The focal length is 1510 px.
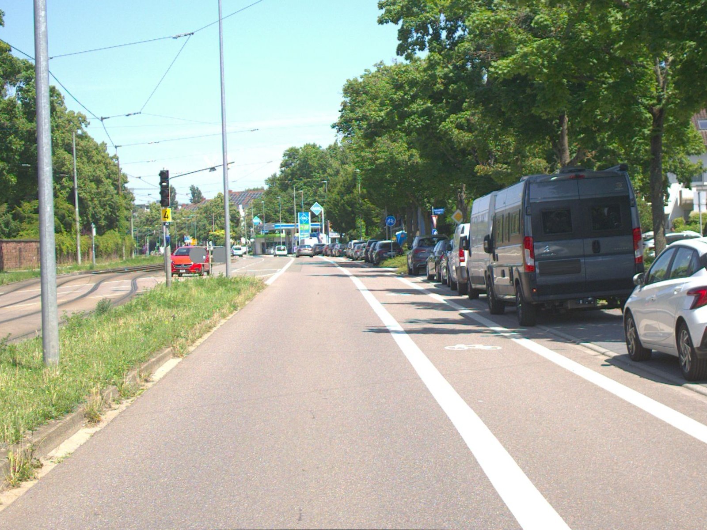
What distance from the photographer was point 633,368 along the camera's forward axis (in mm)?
18214

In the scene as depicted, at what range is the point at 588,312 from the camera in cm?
2630

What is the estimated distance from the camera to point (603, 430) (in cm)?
1224

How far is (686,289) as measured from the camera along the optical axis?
1618cm

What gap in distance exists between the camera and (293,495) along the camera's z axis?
30.4ft

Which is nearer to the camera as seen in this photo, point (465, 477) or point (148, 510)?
point (148, 510)

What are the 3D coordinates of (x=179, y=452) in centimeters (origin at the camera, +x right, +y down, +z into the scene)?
(-128, 137, 1113)

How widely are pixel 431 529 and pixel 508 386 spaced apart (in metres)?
7.90

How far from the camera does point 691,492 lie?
9347 mm

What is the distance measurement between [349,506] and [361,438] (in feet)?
9.68

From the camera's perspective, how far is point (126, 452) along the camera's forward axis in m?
11.1

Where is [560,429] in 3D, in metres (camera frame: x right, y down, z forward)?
(1.67, 1.32, 12.30)

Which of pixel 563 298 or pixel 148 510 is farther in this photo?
pixel 563 298

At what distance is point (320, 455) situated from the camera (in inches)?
433

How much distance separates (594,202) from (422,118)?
3618 cm

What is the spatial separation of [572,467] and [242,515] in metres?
2.74

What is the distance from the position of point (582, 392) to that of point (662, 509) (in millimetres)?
6540

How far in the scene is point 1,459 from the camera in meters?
9.67

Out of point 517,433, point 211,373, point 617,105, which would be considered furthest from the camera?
point 617,105

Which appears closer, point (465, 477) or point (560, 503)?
point (560, 503)

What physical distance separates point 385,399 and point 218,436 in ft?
10.1

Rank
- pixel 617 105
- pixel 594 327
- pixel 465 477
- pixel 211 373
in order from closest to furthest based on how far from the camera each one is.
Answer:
1. pixel 465 477
2. pixel 211 373
3. pixel 594 327
4. pixel 617 105

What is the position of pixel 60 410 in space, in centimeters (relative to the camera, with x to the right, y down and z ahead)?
(-232, 115, 1198)
